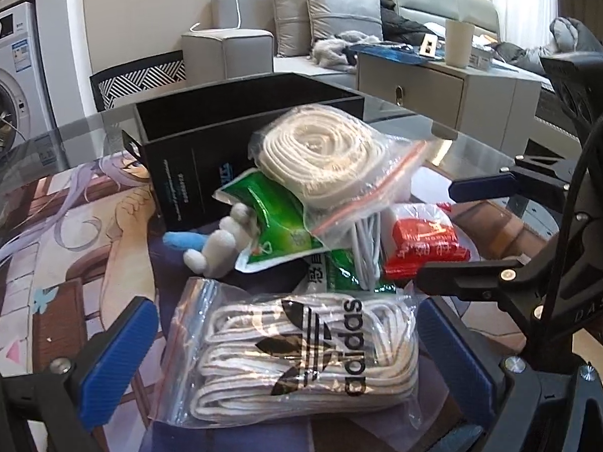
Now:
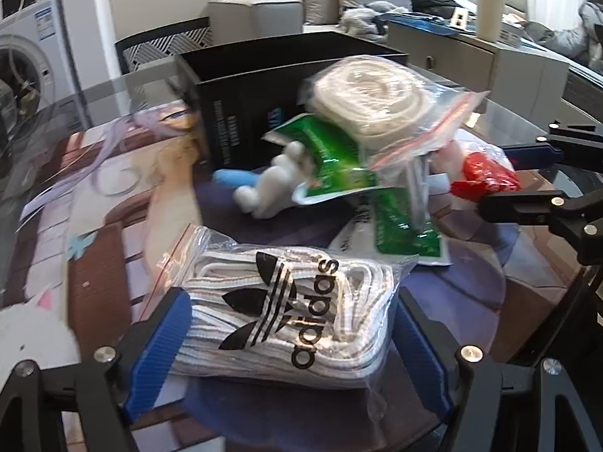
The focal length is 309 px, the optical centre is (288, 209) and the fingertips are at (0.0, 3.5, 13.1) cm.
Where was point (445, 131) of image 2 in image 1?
[394, 187]
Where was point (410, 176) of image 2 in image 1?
[355, 236]
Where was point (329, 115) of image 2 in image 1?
[275, 174]
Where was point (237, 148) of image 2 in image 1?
[188, 206]
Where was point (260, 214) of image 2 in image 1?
[209, 275]
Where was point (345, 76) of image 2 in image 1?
[292, 130]
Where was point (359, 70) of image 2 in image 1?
[307, 122]
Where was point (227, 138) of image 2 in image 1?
[178, 196]
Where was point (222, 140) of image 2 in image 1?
[173, 197]
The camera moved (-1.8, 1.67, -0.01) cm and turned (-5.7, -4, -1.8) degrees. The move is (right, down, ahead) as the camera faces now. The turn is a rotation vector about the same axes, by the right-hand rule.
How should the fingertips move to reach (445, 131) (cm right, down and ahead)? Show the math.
Same point in image 1: (394, 187)
Lens distortion: too large to triangulate
Depth: about 13.3 cm
Right of the camera: about 7.6 cm
Down from the camera: about -3.8 cm
Offset = (right, down, depth) - fingertips = (7.6, -3.8, 13.3) - (0.0, 3.5, 13.1) = (7.6, -7.3, 0.2) cm
Would the fingertips close on that exact spot? no
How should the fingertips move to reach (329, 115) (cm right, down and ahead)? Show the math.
Same point in image 1: (275, 174)
Lens distortion: small
Corrected for the turn = (275, 174) rotated by (5.7, 4, 1.8) degrees = (298, 142)
Disparity in x = 298 - 329 = -31 px
Pixels from centre = 298 - 288 = 10 px
Depth = (focal length * move right - pixels from centre * move ahead) / disparity = (309 * (-1.8) - 10 * (-0.01)) / (-31) = (-556.2 - (-0.1)) / (-31) = -556.1 / (-31) = 17.9 cm
Right of the camera: about 2.5 cm
Down from the camera: about -5.6 cm
Offset = (right, down, depth) - fingertips = (2.5, -5.6, 17.9) - (0.0, 3.5, 13.1) = (2.5, -9.1, 4.8) cm
Would the fingertips close on that exact spot? no
